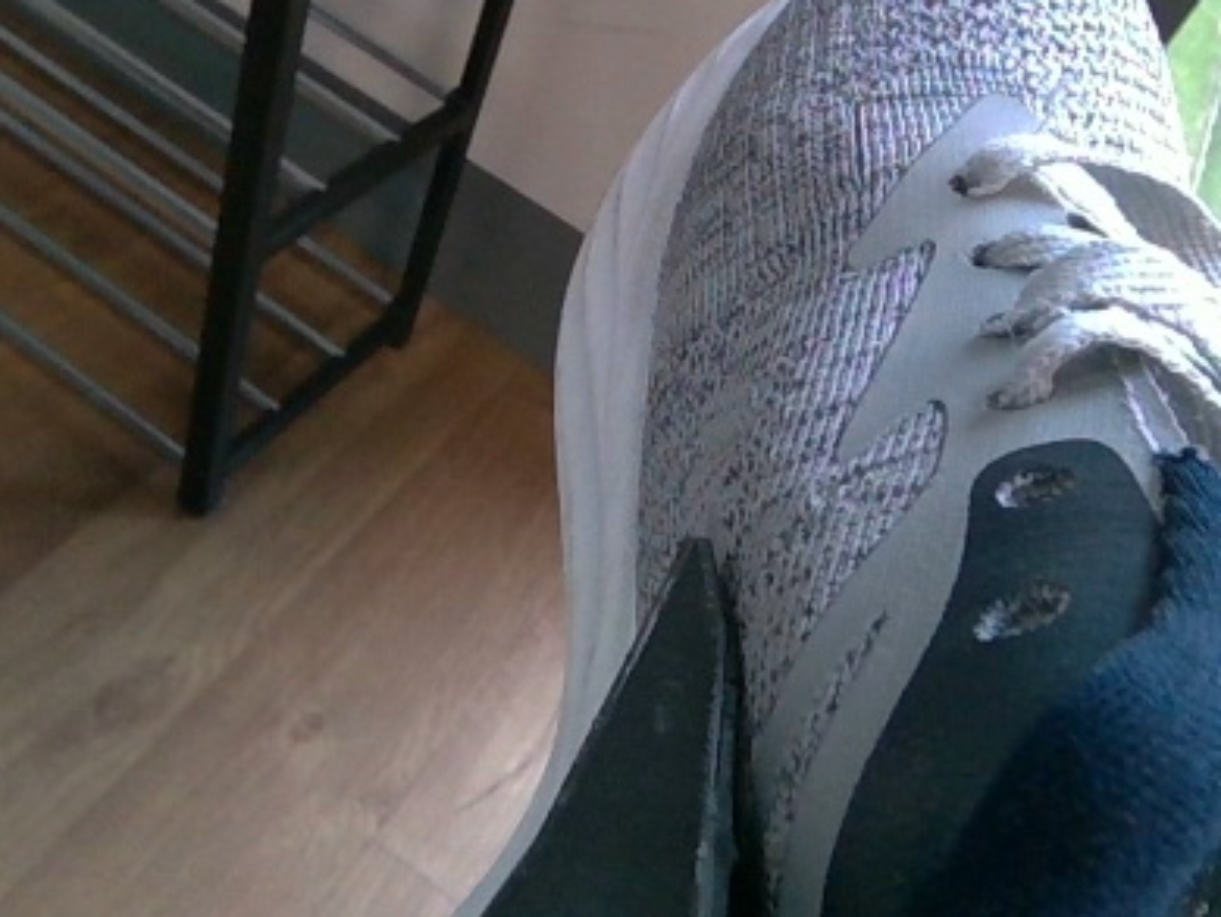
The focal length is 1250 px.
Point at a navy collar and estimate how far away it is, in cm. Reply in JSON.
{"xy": [1119, 787], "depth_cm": 6.1}
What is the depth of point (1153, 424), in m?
0.086
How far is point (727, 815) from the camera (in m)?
0.072
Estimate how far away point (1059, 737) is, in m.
0.063
